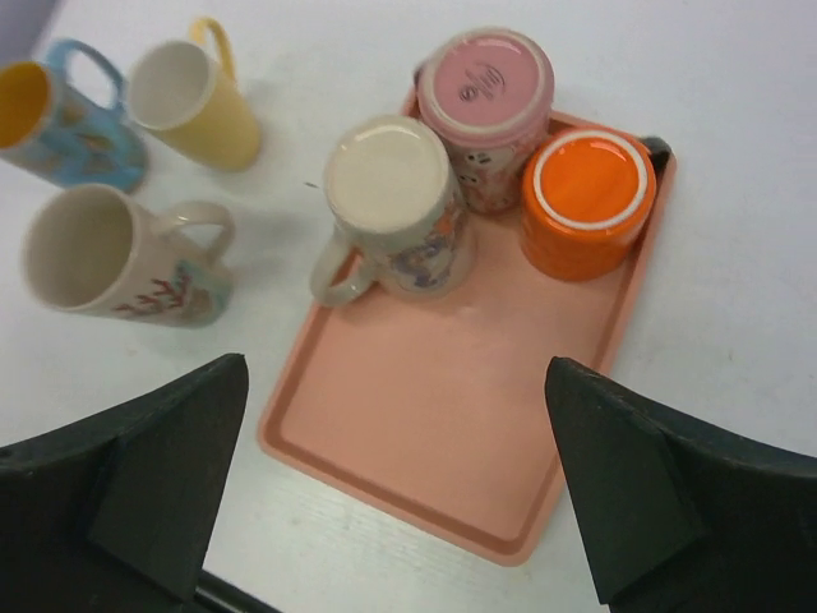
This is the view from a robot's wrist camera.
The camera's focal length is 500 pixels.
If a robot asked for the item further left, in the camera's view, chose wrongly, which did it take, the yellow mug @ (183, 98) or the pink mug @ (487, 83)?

the pink mug

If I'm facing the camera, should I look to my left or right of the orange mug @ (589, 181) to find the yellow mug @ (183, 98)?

right

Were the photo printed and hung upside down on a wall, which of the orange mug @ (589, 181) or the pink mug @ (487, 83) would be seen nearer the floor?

the pink mug

